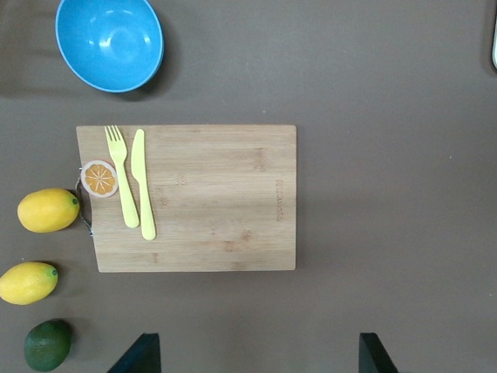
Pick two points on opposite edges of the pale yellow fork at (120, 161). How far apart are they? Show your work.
Physical span ≈ 15.8 cm
Edge pixels: (113, 126), (133, 227)
Apparent span = √((133 - 113)² + (227 - 126)²) = 103 px
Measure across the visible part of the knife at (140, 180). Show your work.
Physical span ≈ 16.3 cm
Edge pixels: (135, 134), (147, 238)
Apparent span = √((147 - 135)² + (238 - 134)²) = 105 px
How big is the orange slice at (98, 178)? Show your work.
Physical span ≈ 5.5 cm
Edge pixels: (98, 160), (98, 196)
Apparent span = 196 - 160 = 36 px
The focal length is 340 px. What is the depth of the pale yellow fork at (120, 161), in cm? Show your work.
Depth = focal length · physical span / apparent span = 340 · 15.8 / 103 = 52.2 cm
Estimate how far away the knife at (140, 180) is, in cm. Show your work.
Depth = focal length · physical span / apparent span = 340 · 16.3 / 105 = 52.8 cm
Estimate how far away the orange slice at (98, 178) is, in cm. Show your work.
Depth = focal length · physical span / apparent span = 340 · 5.5 / 36 = 51.9 cm
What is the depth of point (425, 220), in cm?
57.0
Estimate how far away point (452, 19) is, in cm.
49.3
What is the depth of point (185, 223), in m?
0.544
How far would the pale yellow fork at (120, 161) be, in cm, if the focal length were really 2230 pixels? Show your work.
Depth = focal length · physical span / apparent span = 2230 · 15.8 / 103 = 342.1 cm
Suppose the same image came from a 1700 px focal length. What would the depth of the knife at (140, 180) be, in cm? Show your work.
Depth = focal length · physical span / apparent span = 1700 · 16.3 / 105 = 263.9 cm
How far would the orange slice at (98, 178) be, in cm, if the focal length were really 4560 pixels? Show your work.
Depth = focal length · physical span / apparent span = 4560 · 5.5 / 36 = 696.7 cm
